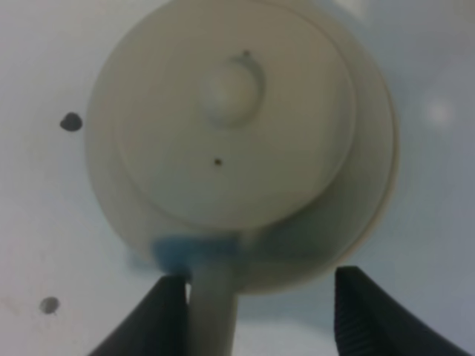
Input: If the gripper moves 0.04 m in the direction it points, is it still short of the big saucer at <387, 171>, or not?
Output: Yep
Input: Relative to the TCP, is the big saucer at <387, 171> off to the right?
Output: Yep
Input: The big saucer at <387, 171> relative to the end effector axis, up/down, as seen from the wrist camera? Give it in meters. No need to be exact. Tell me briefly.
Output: Target offset 0.01 m up.
